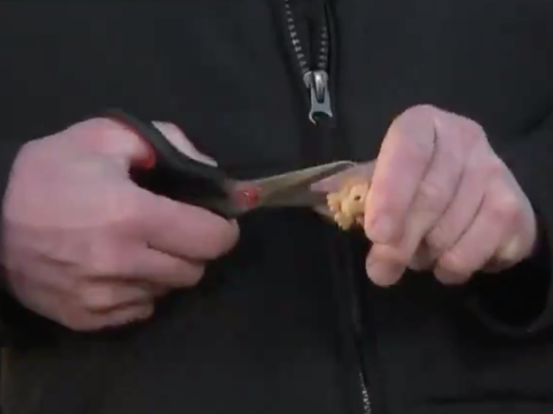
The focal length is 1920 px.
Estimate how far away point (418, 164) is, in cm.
95.6
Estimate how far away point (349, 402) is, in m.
1.04
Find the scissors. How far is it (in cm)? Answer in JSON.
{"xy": [219, 182], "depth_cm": 100.0}
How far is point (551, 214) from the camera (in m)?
1.05
